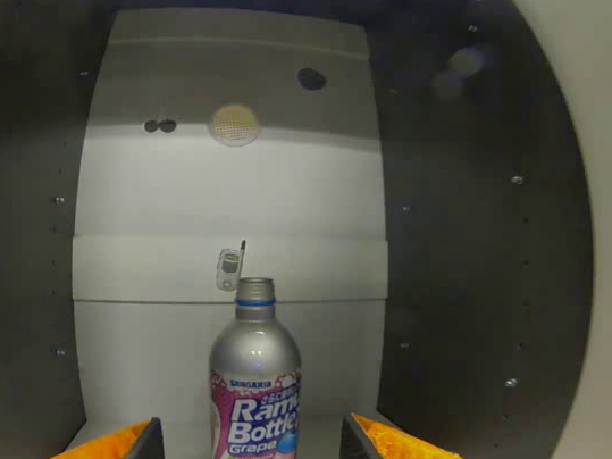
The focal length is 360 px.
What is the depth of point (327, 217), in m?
0.401
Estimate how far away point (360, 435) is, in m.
0.123
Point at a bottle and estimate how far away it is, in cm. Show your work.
Location: (253, 349)
Opposite edges: (210, 393), (299, 393)
Span in pixels = 299 − 210 = 89 px
Physical span ≈ 5.5 cm
Depth = focal length × physical span / span in pixels = 360 × 5.5 / 89 = 22.2 cm
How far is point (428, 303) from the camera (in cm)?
32.3
